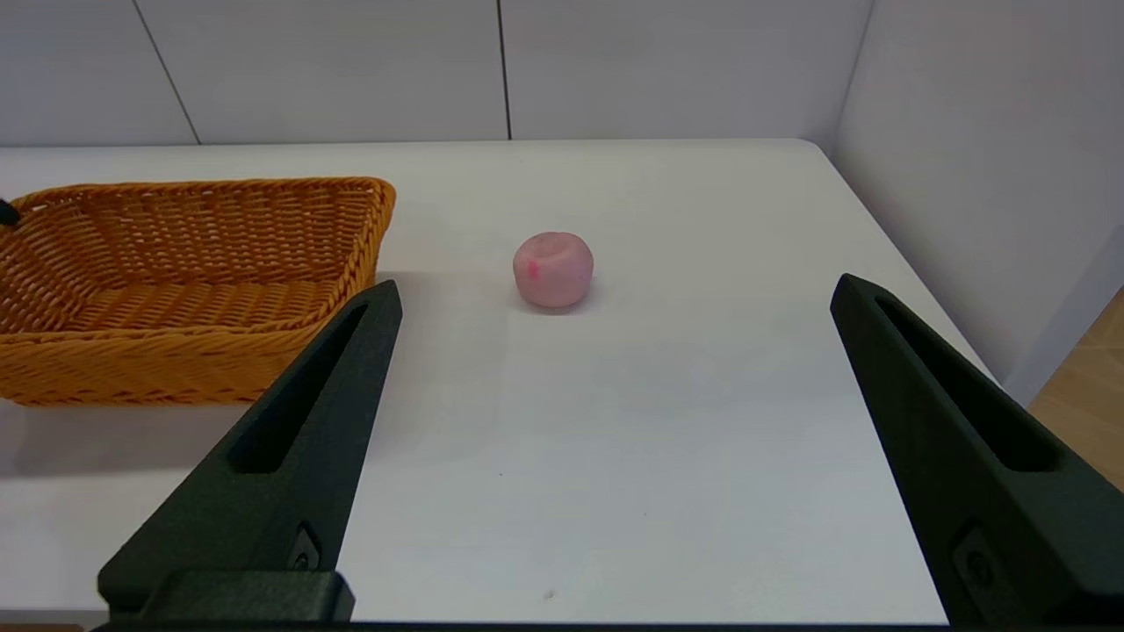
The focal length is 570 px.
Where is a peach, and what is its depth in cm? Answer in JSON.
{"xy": [553, 270], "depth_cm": 40.1}
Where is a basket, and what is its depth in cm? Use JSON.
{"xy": [176, 262], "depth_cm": 45.4}
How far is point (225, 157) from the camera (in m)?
0.688
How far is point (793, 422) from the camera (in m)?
0.342
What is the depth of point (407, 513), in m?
0.303
